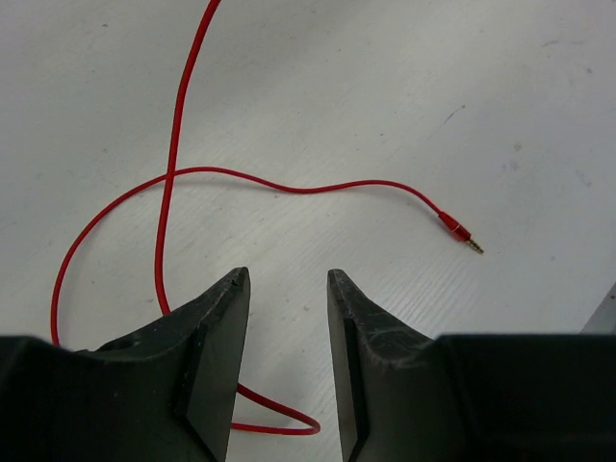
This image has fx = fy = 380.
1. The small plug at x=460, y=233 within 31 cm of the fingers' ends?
Yes.
